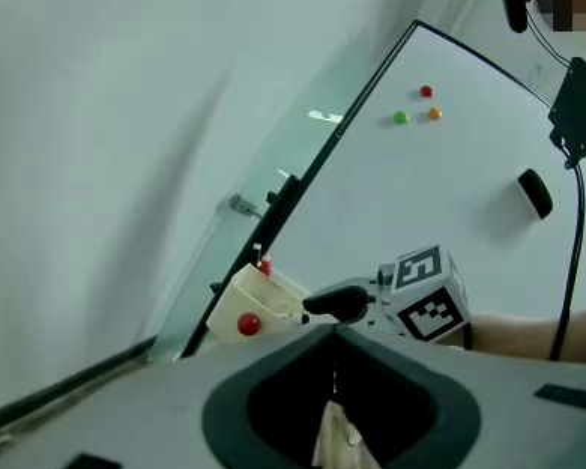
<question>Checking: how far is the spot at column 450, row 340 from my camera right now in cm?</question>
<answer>21.7</answer>
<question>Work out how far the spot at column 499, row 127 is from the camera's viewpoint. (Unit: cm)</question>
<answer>34.8</answer>
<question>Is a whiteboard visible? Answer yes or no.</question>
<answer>Yes.</answer>
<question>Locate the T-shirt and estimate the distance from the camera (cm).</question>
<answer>Not visible.</answer>
